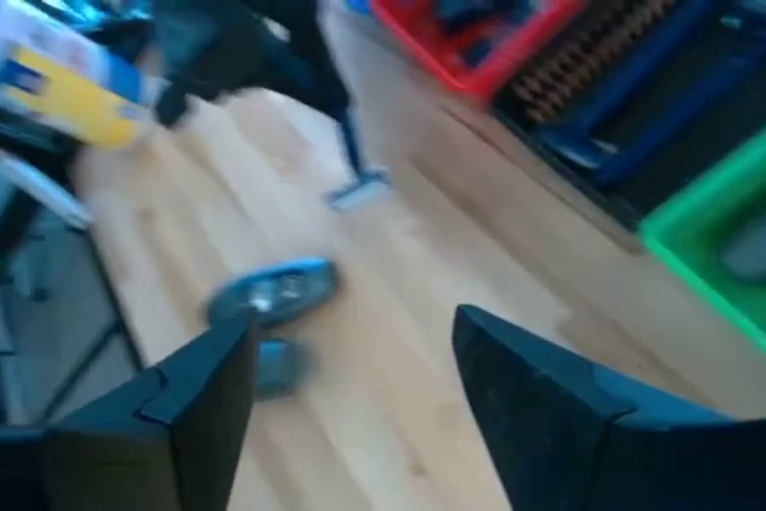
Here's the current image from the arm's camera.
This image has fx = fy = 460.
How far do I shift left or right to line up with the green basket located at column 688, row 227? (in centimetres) Right 15.8 centimetres
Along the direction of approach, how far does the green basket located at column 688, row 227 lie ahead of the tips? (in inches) Roughly 4.2 inches
